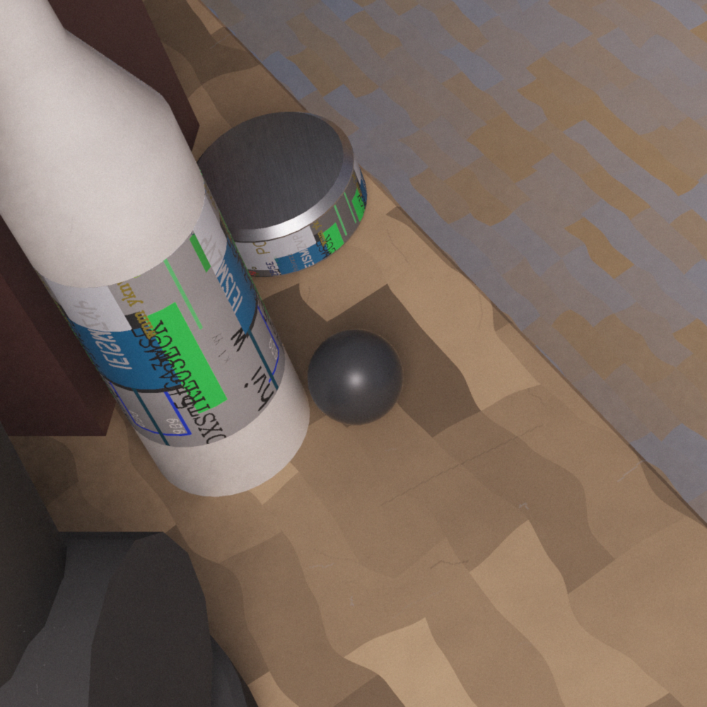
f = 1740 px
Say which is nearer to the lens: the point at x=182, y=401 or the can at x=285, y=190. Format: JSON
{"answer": "point at x=182, y=401"}
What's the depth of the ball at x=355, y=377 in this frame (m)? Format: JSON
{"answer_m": 0.751}
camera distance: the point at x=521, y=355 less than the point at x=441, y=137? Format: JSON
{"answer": true}
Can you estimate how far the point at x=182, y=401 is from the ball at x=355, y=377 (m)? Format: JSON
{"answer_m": 0.078}
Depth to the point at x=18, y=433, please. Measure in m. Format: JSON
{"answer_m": 0.829}
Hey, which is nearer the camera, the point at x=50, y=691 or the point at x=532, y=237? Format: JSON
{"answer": "point at x=50, y=691"}
